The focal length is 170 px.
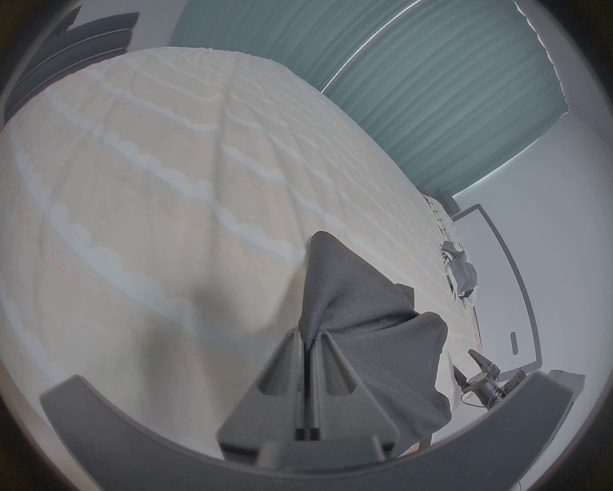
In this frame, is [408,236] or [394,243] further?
[408,236]

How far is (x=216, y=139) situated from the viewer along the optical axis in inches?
5.47

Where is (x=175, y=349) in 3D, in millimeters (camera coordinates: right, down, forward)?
(-67, 54, 63)

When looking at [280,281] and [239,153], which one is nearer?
[280,281]

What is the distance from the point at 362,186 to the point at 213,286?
0.333m

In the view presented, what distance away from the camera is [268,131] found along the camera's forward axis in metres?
0.204

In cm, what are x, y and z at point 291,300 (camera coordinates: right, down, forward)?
(-1.0, 4.2, 12.3)

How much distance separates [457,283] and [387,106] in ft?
4.506

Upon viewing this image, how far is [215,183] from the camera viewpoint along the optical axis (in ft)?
0.397

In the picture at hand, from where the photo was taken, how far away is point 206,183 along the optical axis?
0.378ft

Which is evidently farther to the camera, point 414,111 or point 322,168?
point 414,111

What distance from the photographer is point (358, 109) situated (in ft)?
3.594

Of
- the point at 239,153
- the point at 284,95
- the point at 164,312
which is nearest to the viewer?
the point at 164,312

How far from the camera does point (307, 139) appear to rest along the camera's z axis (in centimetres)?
26.9

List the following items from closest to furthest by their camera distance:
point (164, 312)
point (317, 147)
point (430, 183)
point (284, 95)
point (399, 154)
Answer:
point (164, 312) → point (317, 147) → point (284, 95) → point (399, 154) → point (430, 183)

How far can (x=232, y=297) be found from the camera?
97 mm

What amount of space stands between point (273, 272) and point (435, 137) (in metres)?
1.809

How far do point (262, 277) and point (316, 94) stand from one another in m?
0.991

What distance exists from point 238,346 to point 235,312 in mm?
21

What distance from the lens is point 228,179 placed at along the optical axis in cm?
13.2

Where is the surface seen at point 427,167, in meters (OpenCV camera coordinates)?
(1.214, -0.773, 1.317)

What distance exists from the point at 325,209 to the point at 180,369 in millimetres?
199

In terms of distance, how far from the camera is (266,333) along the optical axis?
101mm
